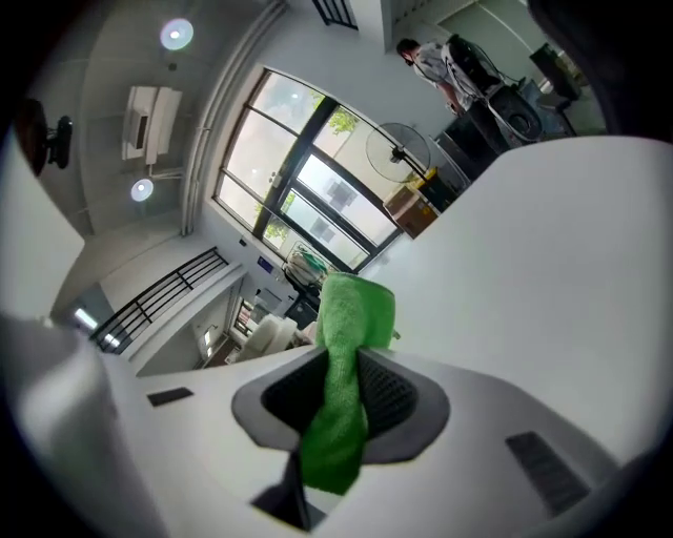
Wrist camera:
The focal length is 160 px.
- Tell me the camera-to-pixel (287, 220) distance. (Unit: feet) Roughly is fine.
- Depth: 11 feet.
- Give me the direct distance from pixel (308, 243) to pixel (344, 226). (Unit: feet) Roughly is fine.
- Close to 3 feet.
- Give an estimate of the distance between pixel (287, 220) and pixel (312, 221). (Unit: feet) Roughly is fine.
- Somewhere around 2 feet.
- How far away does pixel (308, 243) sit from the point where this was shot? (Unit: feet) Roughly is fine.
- About 11 feet from the camera.
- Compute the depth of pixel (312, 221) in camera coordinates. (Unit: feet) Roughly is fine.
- Close to 11 feet.
